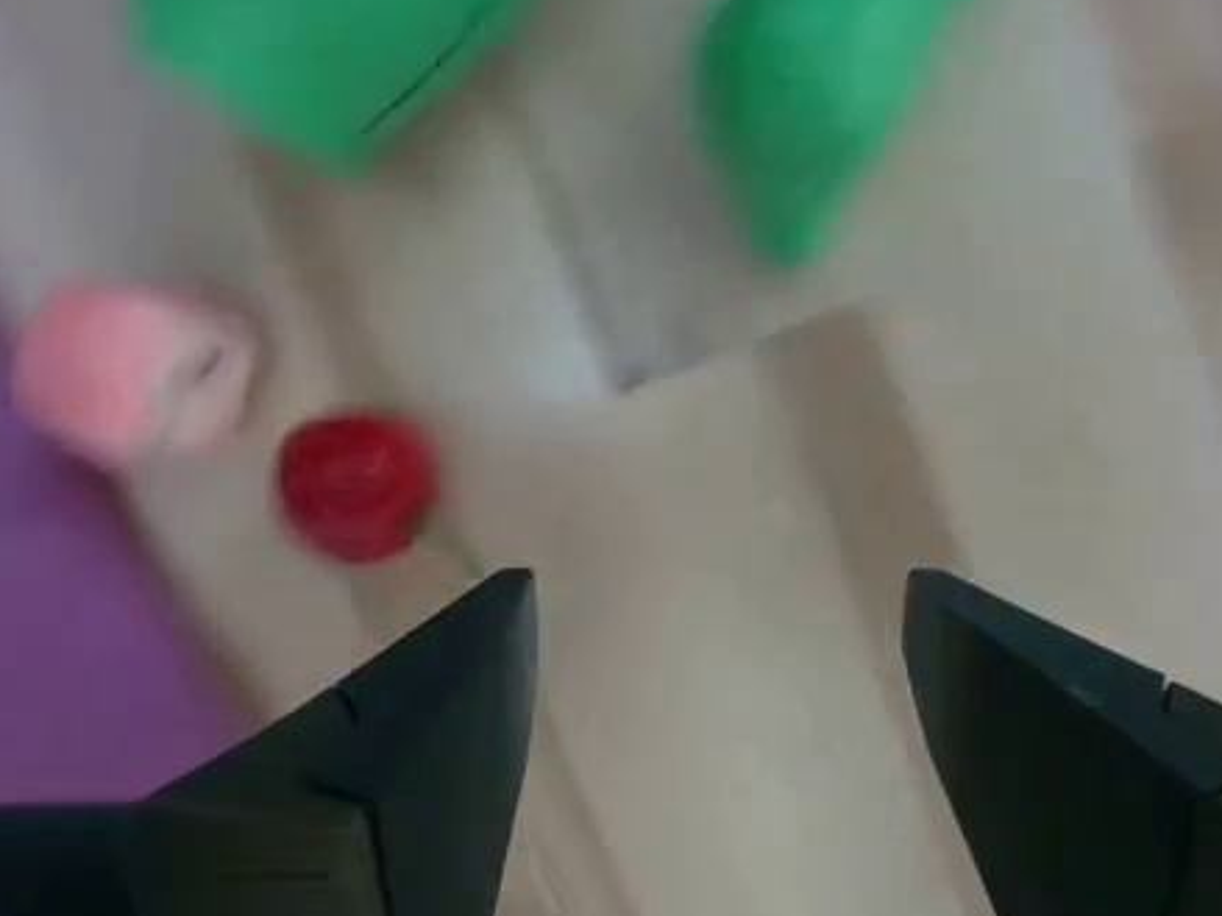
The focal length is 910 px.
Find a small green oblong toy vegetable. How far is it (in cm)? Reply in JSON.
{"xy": [825, 29], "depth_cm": 11.4}
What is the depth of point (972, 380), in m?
0.144
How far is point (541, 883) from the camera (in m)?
0.161
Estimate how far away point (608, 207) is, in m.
0.146
